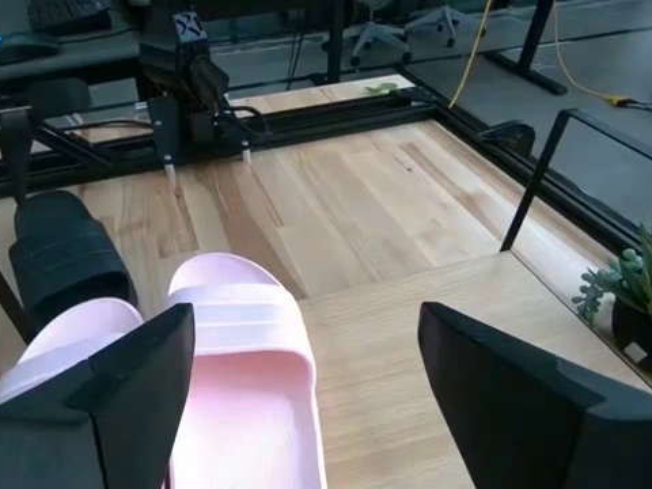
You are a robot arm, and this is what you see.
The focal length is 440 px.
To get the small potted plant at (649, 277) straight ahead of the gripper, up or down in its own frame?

Down

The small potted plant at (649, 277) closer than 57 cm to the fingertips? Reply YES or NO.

YES

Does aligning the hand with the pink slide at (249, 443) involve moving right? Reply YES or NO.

NO

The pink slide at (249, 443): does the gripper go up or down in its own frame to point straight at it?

Down

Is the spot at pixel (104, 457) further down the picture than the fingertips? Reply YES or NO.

YES

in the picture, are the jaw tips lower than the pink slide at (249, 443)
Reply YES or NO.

NO

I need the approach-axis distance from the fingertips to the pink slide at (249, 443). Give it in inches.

About 3.5 in

